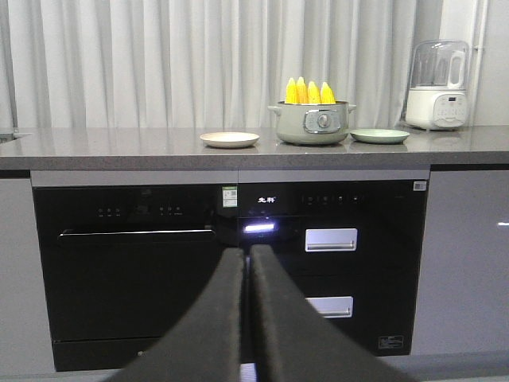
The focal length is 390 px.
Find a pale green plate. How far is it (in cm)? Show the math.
Location: (379, 135)
Edges: (351, 135), (407, 137)
Apparent size = sqrt((407 - 351)^2 + (137 - 135)^2) = 56 px
Physical size: about 17.7 cm
Distance = focal length * physical size / apparent size = 390 * 17.7 / 56 = 123.3 cm
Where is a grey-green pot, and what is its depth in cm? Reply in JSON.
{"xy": [310, 122], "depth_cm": 121.0}
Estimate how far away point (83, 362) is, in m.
1.247
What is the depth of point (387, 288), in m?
1.285
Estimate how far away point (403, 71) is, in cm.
172.7
